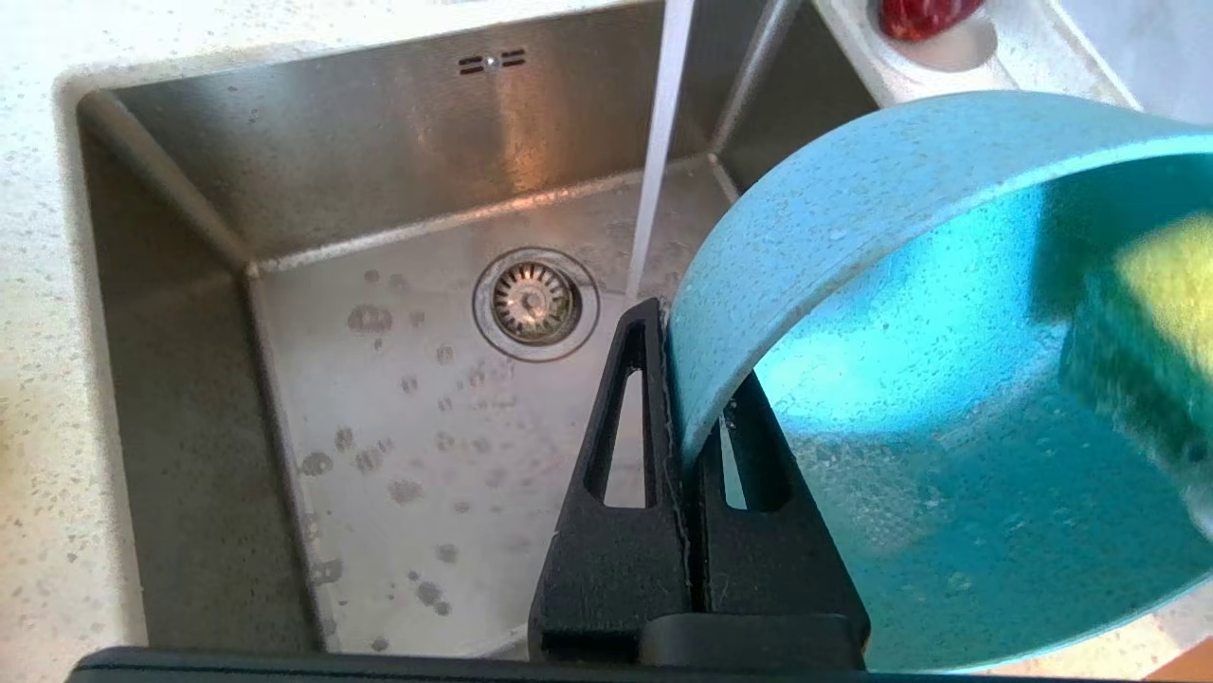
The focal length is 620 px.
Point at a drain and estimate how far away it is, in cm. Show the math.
Pixel: (536, 292)
Opposite edges: (473, 304), (598, 304)
Size in the image = 598 − 473 = 125 px
Real size ≈ 12.2 cm
Depth = focal length × real size / size in the image = 620 × 12.2 / 125 = 60.5 cm
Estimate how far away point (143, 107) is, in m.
0.379
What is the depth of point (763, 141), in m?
0.582
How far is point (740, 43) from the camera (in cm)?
54.2
